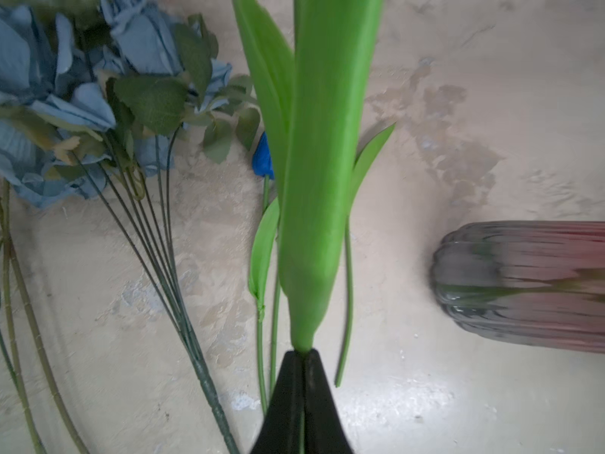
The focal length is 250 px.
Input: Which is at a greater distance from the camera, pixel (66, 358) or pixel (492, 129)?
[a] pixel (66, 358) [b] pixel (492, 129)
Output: [b] pixel (492, 129)
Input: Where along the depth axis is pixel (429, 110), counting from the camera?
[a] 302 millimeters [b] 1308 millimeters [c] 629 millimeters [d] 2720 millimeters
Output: [a] 302 millimeters
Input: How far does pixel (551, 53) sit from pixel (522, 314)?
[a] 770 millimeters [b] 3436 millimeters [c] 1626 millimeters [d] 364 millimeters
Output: [d] 364 millimeters
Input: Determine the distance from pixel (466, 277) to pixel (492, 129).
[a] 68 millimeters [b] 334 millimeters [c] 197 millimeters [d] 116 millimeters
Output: [c] 197 millimeters
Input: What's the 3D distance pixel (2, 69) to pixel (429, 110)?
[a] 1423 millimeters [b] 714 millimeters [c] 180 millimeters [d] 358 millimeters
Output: [d] 358 millimeters
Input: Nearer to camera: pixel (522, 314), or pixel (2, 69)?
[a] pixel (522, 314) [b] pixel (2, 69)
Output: [b] pixel (2, 69)
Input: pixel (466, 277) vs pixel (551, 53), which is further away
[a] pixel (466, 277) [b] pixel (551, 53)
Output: [b] pixel (551, 53)
